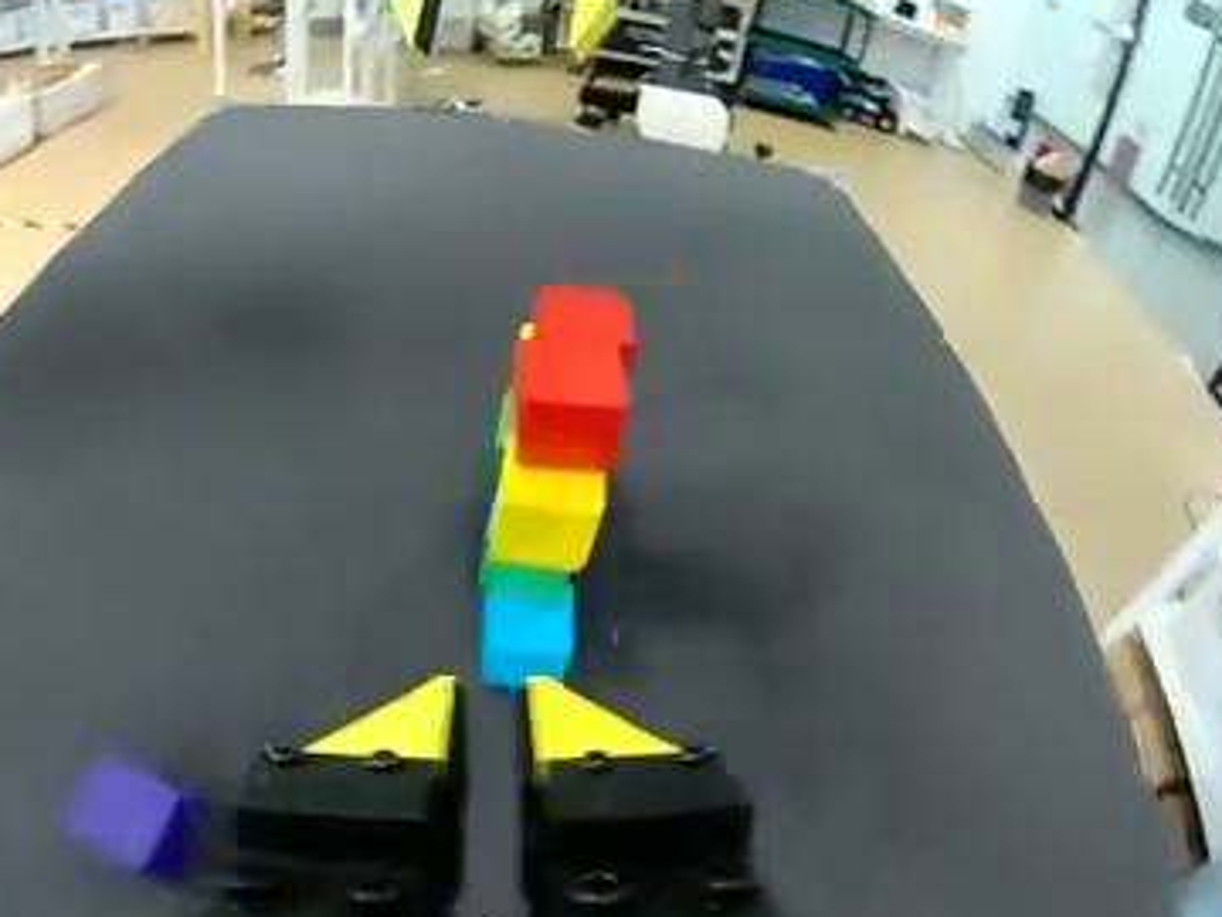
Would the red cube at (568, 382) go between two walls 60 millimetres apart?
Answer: yes
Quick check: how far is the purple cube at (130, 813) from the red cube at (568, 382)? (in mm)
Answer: 190 millimetres
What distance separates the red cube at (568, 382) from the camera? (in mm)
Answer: 207 millimetres
